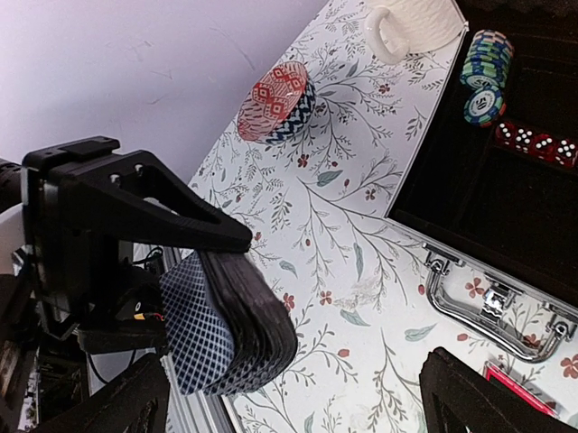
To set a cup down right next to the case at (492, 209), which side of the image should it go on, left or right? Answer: right
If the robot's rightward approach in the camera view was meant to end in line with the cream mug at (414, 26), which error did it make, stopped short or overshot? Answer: stopped short
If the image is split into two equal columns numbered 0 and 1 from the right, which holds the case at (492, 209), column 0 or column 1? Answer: column 0
